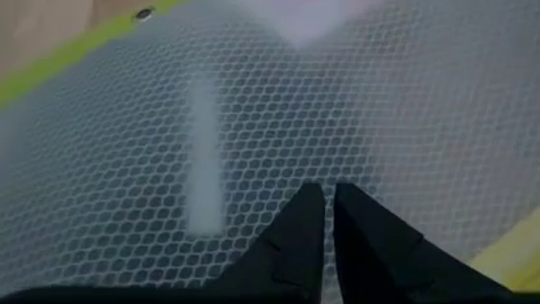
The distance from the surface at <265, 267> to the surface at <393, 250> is 2.1 cm.
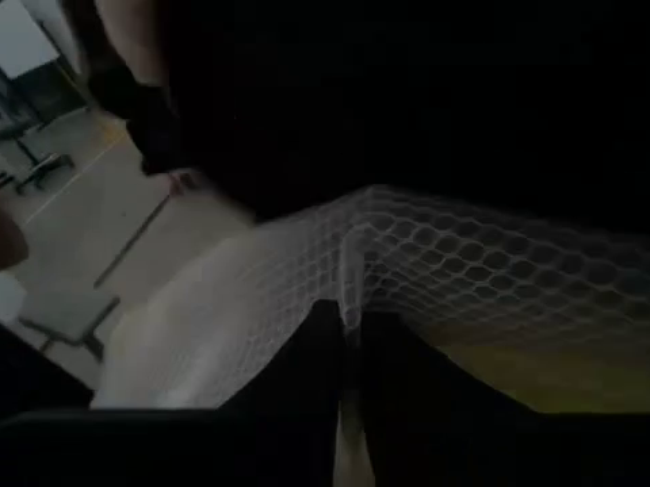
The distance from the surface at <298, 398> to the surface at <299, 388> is 0.3 cm.
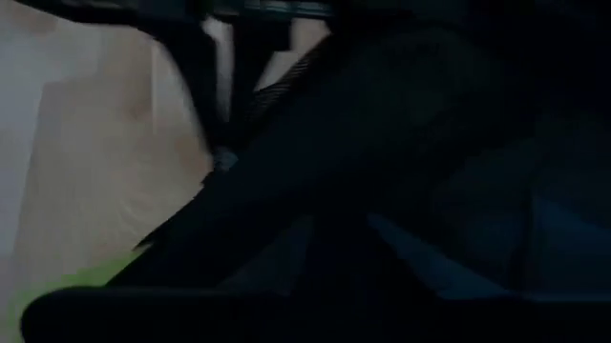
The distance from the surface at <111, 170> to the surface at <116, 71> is 7.4 cm.
